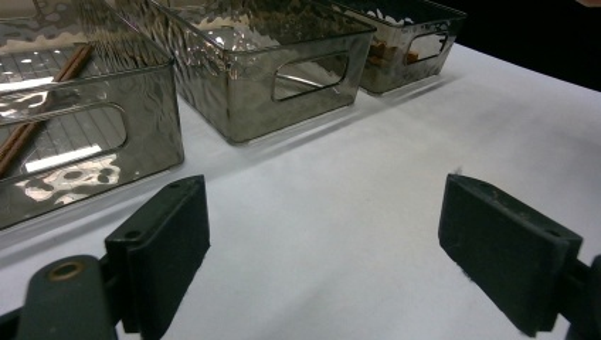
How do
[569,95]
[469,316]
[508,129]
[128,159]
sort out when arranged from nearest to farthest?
[469,316] < [128,159] < [508,129] < [569,95]

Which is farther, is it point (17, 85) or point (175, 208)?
point (17, 85)

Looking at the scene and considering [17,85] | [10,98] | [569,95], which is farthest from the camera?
[569,95]

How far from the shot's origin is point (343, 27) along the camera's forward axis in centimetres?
30.6

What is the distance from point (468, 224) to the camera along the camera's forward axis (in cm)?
7.3

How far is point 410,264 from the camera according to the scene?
184mm

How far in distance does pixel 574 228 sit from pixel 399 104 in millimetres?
189

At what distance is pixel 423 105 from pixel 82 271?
13.85 inches

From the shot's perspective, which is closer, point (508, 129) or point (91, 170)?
point (91, 170)

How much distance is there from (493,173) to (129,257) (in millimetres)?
287

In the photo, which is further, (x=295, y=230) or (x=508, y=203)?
(x=295, y=230)

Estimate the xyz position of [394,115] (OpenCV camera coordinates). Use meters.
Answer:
(0.098, -0.058, 0.322)

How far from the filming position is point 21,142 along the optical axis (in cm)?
21.1

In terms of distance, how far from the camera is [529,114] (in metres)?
0.36

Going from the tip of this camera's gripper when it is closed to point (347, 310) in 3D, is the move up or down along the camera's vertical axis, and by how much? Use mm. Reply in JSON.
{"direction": "down", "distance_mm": 65}

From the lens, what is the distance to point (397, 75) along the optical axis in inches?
13.74

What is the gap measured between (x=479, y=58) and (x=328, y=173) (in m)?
0.43

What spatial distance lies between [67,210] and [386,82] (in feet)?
1.01

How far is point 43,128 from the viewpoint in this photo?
0.23m

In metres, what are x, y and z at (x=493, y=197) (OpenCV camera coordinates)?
(0.043, 0.006, 0.068)

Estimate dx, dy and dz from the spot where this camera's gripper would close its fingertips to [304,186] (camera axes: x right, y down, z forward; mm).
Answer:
(-7, 4, 111)

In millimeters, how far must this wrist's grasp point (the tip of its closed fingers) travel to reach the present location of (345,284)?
80

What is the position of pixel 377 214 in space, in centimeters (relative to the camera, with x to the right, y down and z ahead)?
(5.3, 3.0, 21.1)

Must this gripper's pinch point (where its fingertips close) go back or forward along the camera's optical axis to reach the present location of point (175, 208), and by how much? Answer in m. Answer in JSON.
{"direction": "back", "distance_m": 0.036}

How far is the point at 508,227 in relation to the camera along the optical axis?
0.06 metres

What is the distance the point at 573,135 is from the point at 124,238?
437 mm

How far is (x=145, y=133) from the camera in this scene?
0.19 m
